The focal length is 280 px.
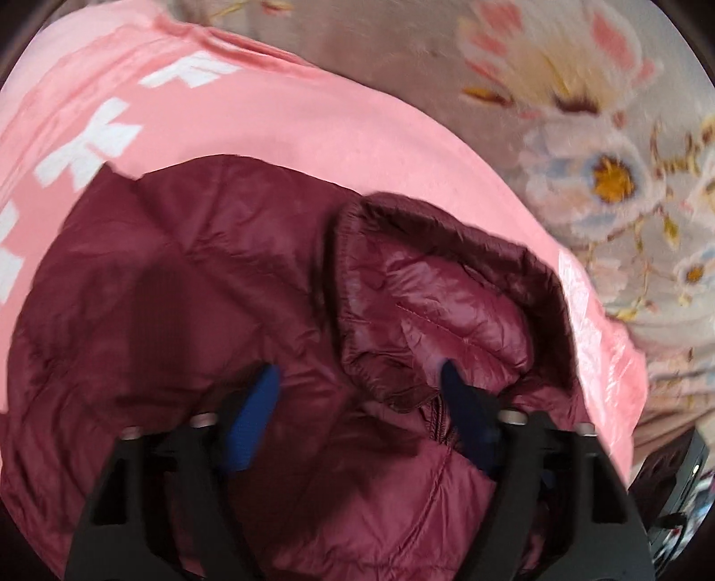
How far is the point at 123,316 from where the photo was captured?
9.5 cm

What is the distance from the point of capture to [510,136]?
24.4 cm

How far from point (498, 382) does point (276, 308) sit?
158 mm

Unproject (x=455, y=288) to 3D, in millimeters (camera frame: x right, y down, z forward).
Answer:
(68, -2, 181)

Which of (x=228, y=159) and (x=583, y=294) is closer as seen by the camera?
(x=228, y=159)

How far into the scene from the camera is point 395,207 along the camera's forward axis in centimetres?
13.5

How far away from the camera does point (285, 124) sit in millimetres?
192

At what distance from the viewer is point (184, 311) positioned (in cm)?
10.9

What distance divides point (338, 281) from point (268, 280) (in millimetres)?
35

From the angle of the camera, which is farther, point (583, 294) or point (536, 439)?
point (583, 294)

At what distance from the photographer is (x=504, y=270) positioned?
0.181 metres

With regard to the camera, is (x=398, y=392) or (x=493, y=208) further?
(x=493, y=208)

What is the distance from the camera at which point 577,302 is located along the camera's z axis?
1.047 ft

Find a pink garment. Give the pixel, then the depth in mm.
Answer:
(276, 116), 193 mm

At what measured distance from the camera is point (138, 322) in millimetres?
96

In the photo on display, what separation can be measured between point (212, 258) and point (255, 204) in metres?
0.038

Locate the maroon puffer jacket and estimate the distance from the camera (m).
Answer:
[187, 277], 0.115 m

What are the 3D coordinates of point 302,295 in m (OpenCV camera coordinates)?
(-0.027, 0.002, 0.136)

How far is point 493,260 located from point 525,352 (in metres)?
0.086
